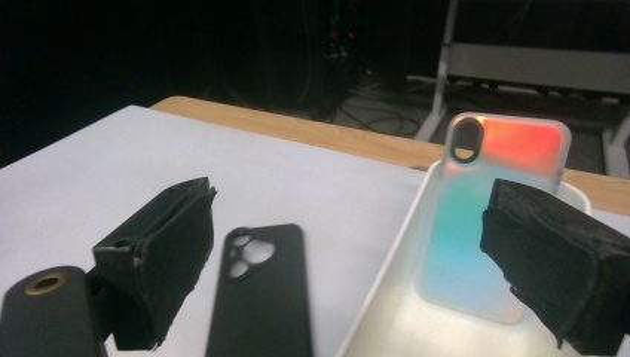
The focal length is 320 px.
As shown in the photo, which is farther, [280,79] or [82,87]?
[280,79]

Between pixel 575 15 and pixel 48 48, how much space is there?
2.011m

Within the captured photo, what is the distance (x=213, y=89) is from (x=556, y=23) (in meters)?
1.595

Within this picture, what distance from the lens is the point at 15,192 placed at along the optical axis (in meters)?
0.419

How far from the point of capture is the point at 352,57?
1.979 metres

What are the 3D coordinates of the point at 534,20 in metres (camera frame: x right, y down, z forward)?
(0.992, -0.710, 1.446)

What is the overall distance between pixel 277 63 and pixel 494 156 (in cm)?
145.1

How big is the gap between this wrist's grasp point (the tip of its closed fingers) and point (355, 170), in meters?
0.292

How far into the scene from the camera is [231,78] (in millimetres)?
1609

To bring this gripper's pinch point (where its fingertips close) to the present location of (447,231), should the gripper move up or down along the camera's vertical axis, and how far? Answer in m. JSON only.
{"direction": "down", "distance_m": 0.032}

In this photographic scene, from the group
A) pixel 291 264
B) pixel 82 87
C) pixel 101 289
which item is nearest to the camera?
pixel 101 289

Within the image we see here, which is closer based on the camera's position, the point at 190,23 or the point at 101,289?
the point at 101,289

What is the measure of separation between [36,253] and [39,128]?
36.91 inches

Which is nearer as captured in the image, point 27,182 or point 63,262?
point 63,262

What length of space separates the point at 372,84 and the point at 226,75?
99.0cm

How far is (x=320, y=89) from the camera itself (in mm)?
1689

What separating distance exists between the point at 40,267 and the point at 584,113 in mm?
2164

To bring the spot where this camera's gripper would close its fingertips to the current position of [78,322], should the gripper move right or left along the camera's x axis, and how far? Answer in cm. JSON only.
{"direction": "left", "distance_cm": 4.5}

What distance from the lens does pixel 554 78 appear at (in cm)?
136.8

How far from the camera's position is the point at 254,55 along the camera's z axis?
1.521 metres

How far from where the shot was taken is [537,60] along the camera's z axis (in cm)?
135.9

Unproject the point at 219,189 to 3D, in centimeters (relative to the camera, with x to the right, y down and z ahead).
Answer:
(-11.5, 1.5, 39.2)

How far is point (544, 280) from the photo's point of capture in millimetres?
70

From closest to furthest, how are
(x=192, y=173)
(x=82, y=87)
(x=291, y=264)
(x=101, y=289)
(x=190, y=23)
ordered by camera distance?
(x=101, y=289) < (x=291, y=264) < (x=192, y=173) < (x=82, y=87) < (x=190, y=23)

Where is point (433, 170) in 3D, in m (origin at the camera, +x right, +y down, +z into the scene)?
(0.087, -0.005, 0.237)

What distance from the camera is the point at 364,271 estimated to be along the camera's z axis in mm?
283

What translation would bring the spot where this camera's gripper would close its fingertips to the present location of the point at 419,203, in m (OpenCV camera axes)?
(0.062, 0.011, 0.106)
